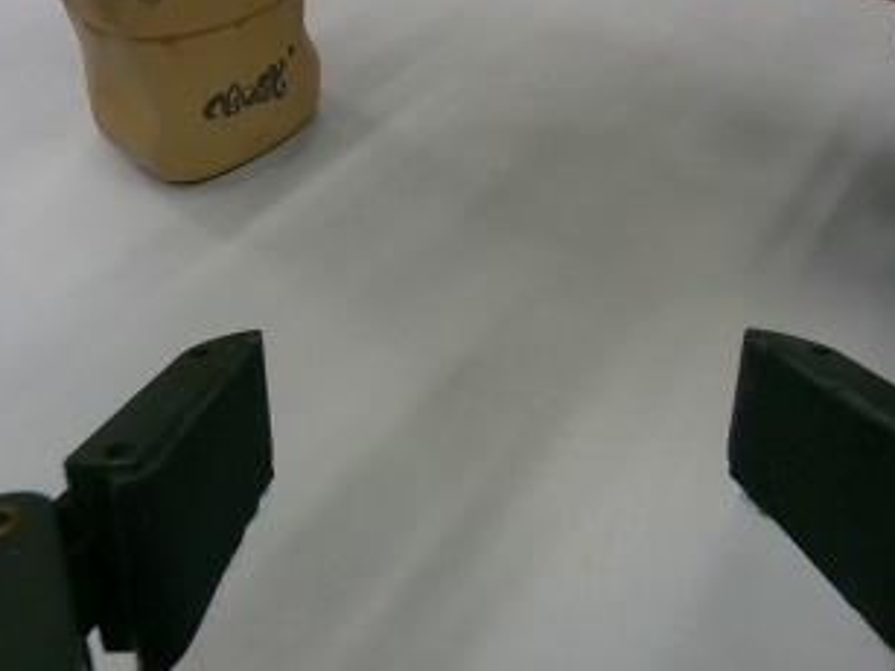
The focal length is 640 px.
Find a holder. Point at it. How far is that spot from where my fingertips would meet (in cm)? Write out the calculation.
Where the fingertips would meet: at (505, 363), depth ≈ 11.4 cm
Holder: at (190, 65), depth ≈ 19.8 cm
Ahead = object depth − fingertip depth = 19.8 − 11.4 = 8.4 cm
Right of the fingertips ≈ -9.2 cm
Down from the fingertips ≈ -8.8 cm
Distance = √(ahead² + right² + down²) = √(8.4² + (-9.2)² + (-8.8)²) = 15.3 cm
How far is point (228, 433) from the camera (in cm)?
8.4
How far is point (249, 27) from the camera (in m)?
0.20
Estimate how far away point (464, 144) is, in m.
0.26
